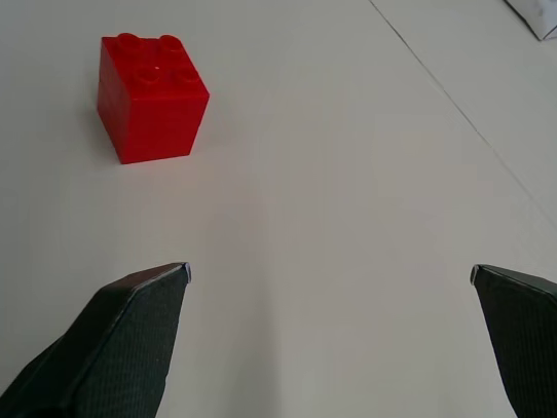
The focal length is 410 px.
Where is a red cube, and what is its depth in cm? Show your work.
Position in the image: (150, 97)
Edges: (150, 161), (156, 38)
Size in the image = √((156 − 150)² + (161 − 38)²) = 123 px
Actual size ≈ 4.7 cm
Distance from the camera = focal length × actual size / size in the image = 410 × 4.7 / 123 = 15.7 cm
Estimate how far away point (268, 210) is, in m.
0.188
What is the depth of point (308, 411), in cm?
14.9
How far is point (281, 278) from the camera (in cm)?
17.3
